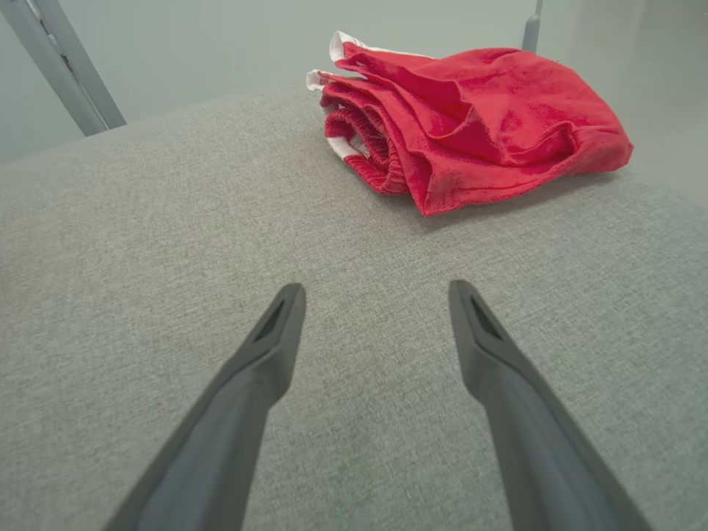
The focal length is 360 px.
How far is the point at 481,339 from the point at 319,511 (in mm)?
89

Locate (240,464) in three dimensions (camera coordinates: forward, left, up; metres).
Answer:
(0.068, 0.022, -0.038)

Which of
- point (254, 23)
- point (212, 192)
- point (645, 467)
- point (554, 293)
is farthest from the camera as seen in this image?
point (254, 23)

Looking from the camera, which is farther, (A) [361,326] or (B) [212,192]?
(B) [212,192]

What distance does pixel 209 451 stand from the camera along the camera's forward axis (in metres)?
0.06

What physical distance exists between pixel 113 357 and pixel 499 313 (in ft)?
0.58

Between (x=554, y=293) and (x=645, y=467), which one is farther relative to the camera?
(x=554, y=293)

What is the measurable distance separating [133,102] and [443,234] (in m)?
0.64

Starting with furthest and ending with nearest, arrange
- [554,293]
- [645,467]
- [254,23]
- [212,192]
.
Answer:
[254,23], [212,192], [554,293], [645,467]

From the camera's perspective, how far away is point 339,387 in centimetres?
15.0

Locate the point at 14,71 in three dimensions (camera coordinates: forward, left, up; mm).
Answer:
(512, 498, 284)

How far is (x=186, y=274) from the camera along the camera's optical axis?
19.4cm

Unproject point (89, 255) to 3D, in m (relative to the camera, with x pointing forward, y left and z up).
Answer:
(0.210, 0.153, 0.006)

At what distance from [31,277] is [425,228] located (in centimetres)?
22.4

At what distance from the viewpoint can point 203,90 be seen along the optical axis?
0.64 metres

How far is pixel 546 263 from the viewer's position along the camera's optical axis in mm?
183

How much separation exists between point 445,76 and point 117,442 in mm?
268

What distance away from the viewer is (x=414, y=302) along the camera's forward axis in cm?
17.3

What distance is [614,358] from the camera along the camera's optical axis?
15.1 cm

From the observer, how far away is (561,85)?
23.6cm

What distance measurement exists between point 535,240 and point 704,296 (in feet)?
0.27

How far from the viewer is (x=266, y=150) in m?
0.27

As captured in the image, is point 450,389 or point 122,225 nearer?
point 450,389
